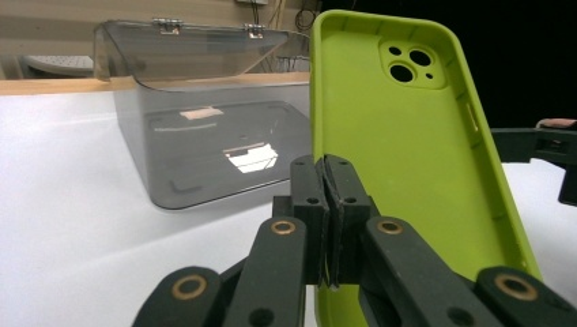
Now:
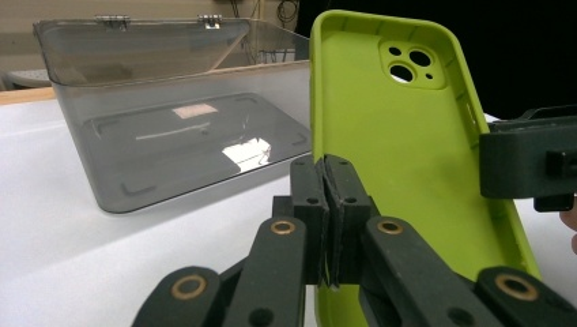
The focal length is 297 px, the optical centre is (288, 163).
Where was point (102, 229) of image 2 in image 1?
[157, 223]
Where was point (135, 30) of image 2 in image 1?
[186, 34]
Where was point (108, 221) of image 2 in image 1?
[161, 216]
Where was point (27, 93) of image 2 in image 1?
[68, 82]
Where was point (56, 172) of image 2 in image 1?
[108, 164]
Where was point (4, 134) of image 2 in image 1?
[57, 123]
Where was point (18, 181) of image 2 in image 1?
[75, 170]
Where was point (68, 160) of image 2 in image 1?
[118, 153]
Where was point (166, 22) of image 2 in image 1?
[215, 28]
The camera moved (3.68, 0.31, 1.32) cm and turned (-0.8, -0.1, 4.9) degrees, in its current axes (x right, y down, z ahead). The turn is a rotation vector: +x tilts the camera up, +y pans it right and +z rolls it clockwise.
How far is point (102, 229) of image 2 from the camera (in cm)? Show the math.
Match in image 1: (157, 223)
Lens distortion: small
Without the rotation = (157, 223) rotated by (0.8, 0.1, -4.9) degrees = (163, 230)
Disparity in x = 163 - 102 = 61 px
Pixels from centre = 163 - 288 = -125 px
Depth = (focal length × move right - pixels from centre × move ahead) / disparity = (297 × 3.68 - (-125) × 1.32) / 61 = (1092.96 - (-165)) / 61 = 1257.96 / 61 = 20.6 cm
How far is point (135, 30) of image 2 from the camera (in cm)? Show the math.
Match in image 1: (186, 34)
Lens distortion: small
Without the rotation = (186, 34) rotated by (0.8, 0.1, -4.9) degrees = (175, 38)
Disparity in x = 175 - 135 = 40 px
Pixels from centre = 175 - 288 = -113 px
Depth = (focal length × move right - pixels from centre × move ahead) / disparity = (297 × 3.68 - (-113) × 1.32) / 40 = (1092.96 - (-149.16)) / 40 = 1242.12 / 40 = 31.1 cm
